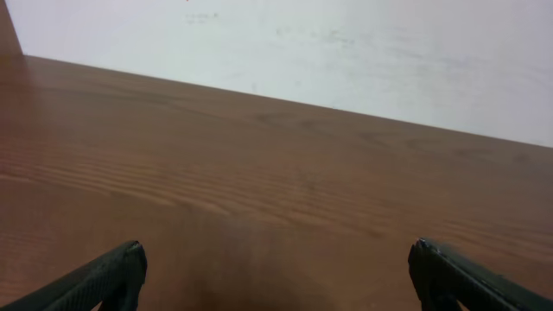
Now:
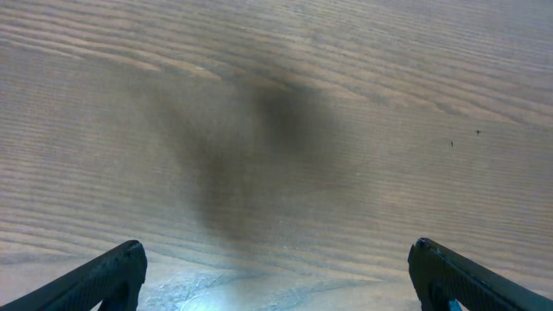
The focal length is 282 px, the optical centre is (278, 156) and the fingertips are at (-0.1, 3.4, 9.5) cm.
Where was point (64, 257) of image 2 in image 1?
out of view
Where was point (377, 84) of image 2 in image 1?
[371, 222]
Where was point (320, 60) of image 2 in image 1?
[317, 203]
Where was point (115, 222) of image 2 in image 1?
out of view
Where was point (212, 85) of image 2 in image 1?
[221, 218]
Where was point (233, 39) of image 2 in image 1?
[243, 186]
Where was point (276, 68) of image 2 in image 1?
[279, 208]
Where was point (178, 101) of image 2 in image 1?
[188, 229]
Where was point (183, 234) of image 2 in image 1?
out of view
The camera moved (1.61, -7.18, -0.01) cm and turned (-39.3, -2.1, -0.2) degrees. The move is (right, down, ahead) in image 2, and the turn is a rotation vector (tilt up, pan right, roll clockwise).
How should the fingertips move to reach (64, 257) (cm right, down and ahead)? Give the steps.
Match in image 1: out of view, so can't triangulate
Depth by eye ≈ 22.8 cm
Right of the camera ≈ -17.6 cm
Down from the camera ≈ 8.4 cm
From the fingertips = (right, down, depth) − fingertips = (-17.6, 8.4, 22.8) − (-0.1, 3.4, 9.5) = (-17.5, 5.0, 13.3) cm
Between the fingers? no
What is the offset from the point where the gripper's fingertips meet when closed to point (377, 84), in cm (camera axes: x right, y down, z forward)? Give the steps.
Match in image 1: (371, 222)
Lens distortion: small
Corrected for the turn = (371, 222) rotated by (39.3, 2.1, 0.2) degrees = (392, 18)
Disparity in y = 18 − 84 = -66 px
Pixels from centre = 18 − 156 = -138 px
Depth = (focal length × move down − pixels from centre × move ahead) / disparity = (282 × (-7.18) − (-138) × (-0.01)) / (-66) = (-2024.76 − 1.38) / (-66) = -2026.14 / (-66) = 30.7 cm
Right of the camera = (x − centre x) × depth / focal length = (377 − 278) × 30.7 / 282 = 10.8 cm
Down from the camera = (y − centre y) × depth / focal length = (84 − 156) × 30.7 / 282 = -7.8 cm
From the fingertips = (right, down, depth) − fingertips = (10.8, -7.8, 30.7) − (-0.1, 3.4, 9.5) = (10.9, -11.2, 21.2) cm
Between the fingers? no
